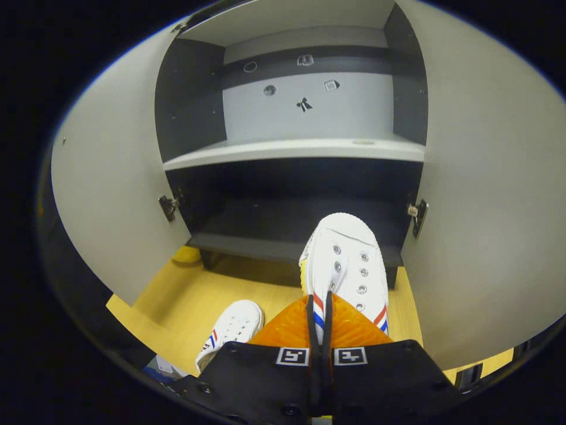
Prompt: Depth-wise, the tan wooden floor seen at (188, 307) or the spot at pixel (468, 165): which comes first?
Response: the spot at pixel (468, 165)

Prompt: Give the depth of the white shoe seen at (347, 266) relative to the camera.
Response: 146 mm

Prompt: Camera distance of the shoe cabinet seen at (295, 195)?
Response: 530 mm

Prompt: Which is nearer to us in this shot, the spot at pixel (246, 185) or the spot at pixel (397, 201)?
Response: the spot at pixel (397, 201)

